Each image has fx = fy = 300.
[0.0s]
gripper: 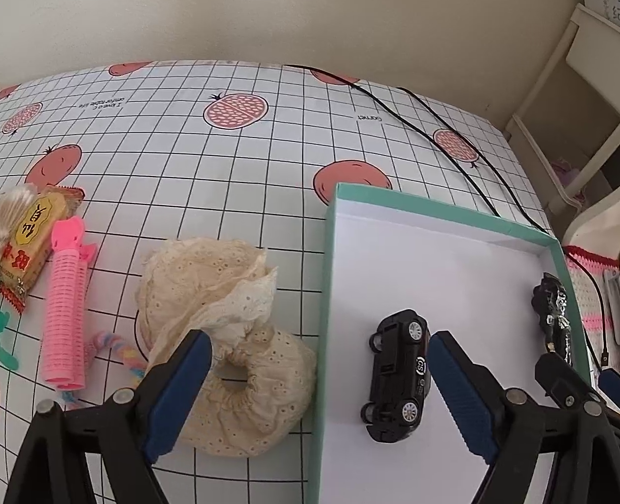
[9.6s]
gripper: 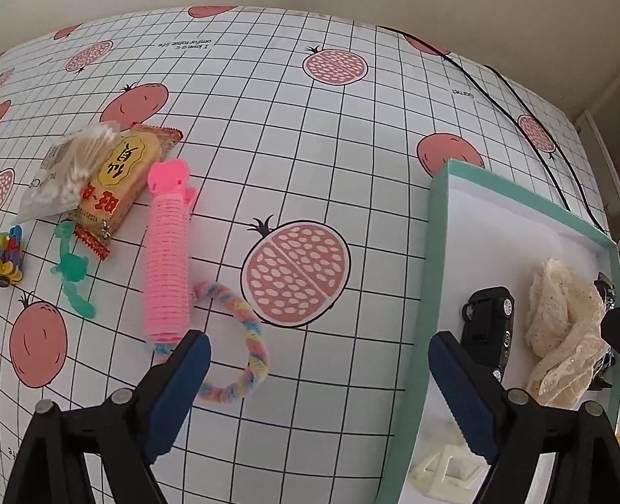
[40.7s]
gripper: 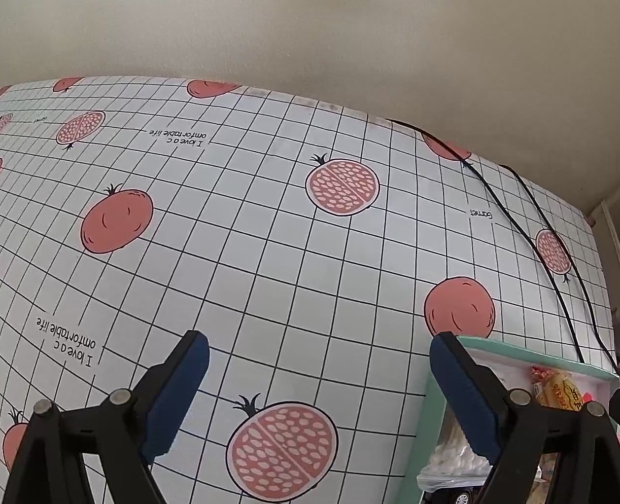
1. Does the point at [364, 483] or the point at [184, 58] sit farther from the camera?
The point at [184, 58].
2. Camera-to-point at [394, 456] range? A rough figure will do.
~16 centimeters.
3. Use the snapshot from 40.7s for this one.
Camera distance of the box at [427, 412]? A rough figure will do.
~16 centimeters.
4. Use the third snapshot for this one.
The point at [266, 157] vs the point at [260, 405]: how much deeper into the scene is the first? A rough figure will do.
~10 centimeters.
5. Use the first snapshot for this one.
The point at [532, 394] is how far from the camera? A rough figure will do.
~17 centimeters.
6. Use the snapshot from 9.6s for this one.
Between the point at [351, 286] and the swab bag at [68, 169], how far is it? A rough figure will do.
~21 centimeters.
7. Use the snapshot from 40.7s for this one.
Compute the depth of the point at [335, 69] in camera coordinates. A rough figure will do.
~35 centimeters.
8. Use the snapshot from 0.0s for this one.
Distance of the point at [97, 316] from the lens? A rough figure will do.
~15 centimeters.
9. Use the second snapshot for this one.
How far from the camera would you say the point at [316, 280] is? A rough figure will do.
~18 centimeters.
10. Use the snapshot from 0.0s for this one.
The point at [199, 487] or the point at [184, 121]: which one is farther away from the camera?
The point at [184, 121].
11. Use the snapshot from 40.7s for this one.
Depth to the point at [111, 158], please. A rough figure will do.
~24 centimeters.
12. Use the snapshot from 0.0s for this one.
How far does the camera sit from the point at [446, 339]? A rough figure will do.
~9 centimeters.
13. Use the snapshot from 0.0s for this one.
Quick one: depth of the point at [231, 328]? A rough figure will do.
~14 centimeters.
